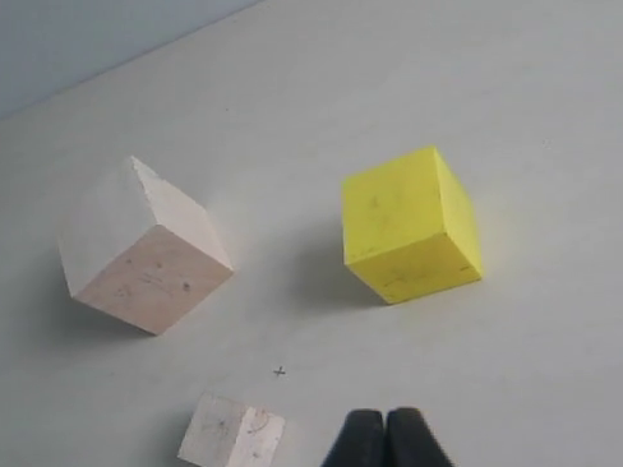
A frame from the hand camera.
When the large cube at <142, 252> and the yellow cube at <409, 222> are compared by camera distance, the farther is the large cube.
The physical width of the large cube at <142, 252> comes out to 107 millimeters.
From the small cube at <232, 439> to the yellow cube at <409, 222> it is 157 millimeters.
